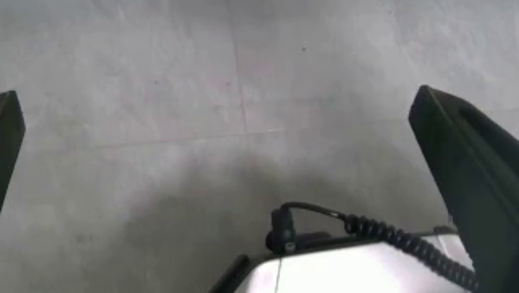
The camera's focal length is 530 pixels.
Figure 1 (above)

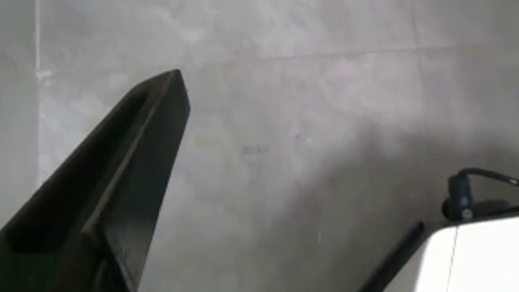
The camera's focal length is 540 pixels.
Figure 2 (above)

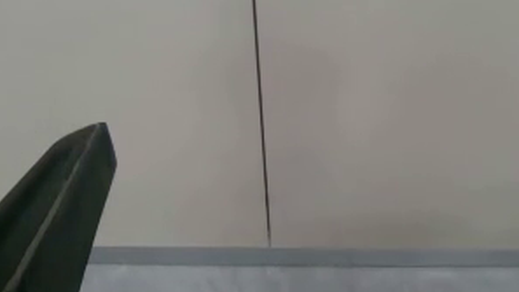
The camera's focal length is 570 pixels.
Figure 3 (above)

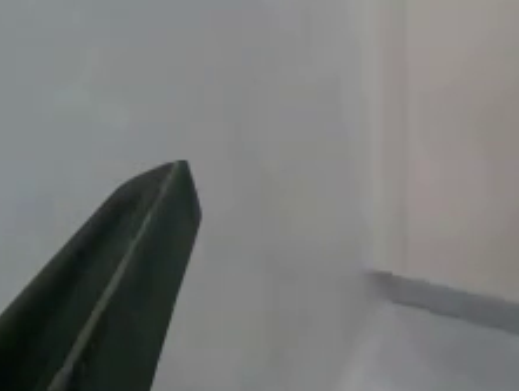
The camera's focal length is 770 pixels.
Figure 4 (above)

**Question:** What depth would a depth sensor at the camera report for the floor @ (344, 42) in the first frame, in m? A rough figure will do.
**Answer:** 0.90 metres.

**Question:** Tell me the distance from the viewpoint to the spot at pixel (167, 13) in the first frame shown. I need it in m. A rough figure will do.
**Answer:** 0.84 metres.

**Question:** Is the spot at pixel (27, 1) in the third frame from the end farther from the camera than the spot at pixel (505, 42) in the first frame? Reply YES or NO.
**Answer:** NO.

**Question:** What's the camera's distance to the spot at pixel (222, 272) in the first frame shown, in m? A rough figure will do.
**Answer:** 0.80 metres.

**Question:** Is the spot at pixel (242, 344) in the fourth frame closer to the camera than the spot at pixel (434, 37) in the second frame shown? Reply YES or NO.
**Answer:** YES.

